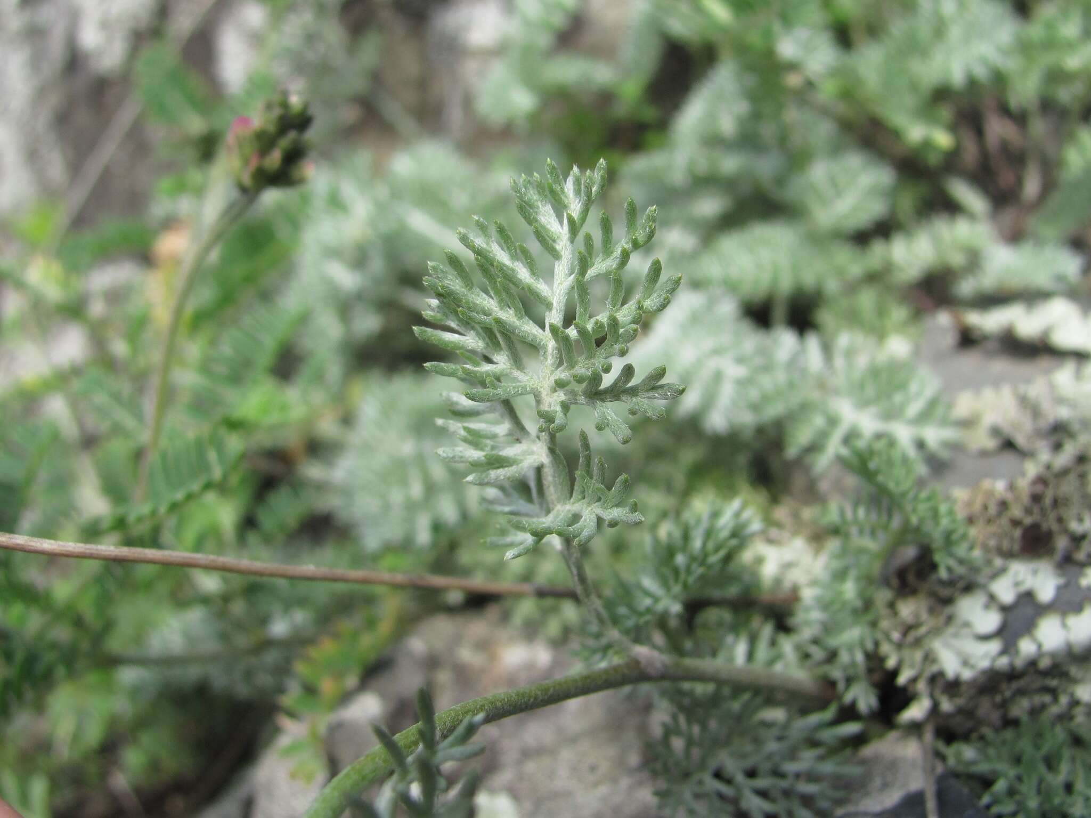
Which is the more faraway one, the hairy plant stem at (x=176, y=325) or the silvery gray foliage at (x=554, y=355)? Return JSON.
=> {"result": "hairy plant stem"}
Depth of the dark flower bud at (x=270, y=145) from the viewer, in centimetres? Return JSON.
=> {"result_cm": 14.2}
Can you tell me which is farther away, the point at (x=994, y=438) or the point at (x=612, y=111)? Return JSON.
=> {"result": "point at (x=612, y=111)"}
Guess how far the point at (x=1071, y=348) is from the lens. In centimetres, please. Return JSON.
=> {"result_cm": 15.8}
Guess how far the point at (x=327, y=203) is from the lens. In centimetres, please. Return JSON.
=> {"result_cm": 19.7}
